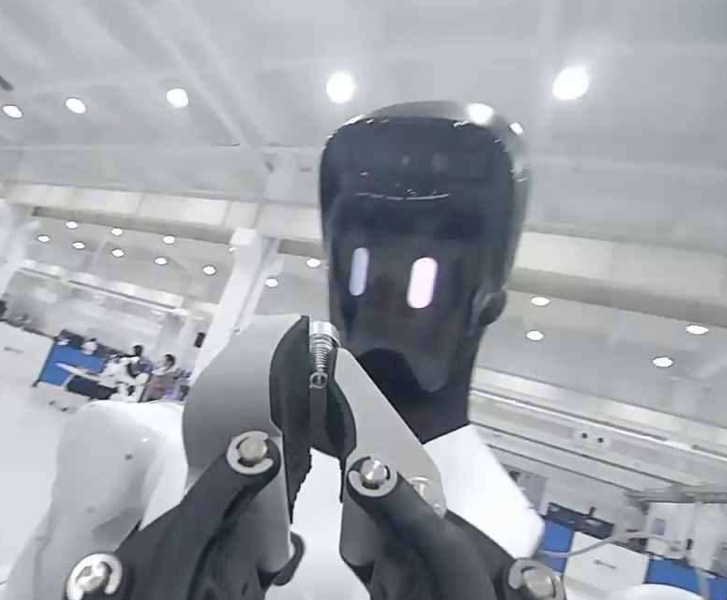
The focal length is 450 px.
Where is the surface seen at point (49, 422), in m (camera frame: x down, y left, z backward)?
(1.569, 4.104, -5.198)

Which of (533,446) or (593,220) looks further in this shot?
(533,446)

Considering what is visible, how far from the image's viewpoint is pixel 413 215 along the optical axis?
1.094ft

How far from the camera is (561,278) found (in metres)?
4.59

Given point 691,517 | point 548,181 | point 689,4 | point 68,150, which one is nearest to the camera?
point 689,4

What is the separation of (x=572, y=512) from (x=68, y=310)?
7847 mm

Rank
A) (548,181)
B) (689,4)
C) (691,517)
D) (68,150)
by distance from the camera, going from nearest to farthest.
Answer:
1. (689,4)
2. (548,181)
3. (691,517)
4. (68,150)

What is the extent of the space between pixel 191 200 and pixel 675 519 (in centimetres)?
768.1

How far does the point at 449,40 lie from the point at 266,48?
1.45m

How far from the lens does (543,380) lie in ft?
20.17

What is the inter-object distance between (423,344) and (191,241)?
6.94 metres

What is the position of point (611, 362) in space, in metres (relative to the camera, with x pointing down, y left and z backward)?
(0.804, -3.169, -5.924)

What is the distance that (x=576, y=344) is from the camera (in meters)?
5.85

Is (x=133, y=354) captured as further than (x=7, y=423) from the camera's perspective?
Yes

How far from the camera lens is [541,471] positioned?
6.00 metres

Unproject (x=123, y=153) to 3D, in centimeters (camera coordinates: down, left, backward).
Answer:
(-194.5, 316.5, -576.5)

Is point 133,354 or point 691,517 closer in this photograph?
point 691,517

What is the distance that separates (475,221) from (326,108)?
4242mm

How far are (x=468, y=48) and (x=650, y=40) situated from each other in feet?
3.76

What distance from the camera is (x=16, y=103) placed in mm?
5259

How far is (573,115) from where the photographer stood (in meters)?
3.71

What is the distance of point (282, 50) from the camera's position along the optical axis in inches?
147.63

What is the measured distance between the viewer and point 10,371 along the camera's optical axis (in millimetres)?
5624
